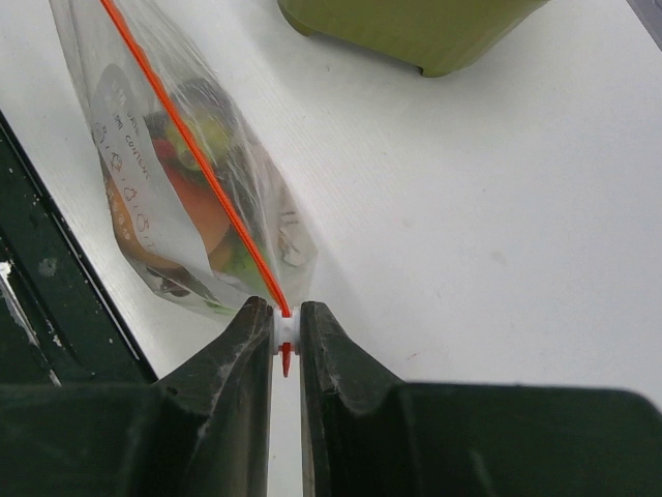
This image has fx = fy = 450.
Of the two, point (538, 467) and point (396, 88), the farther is point (396, 88).
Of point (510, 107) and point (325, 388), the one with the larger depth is point (510, 107).
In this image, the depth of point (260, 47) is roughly 18.0 inches.
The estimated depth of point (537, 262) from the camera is 19.5 inches.
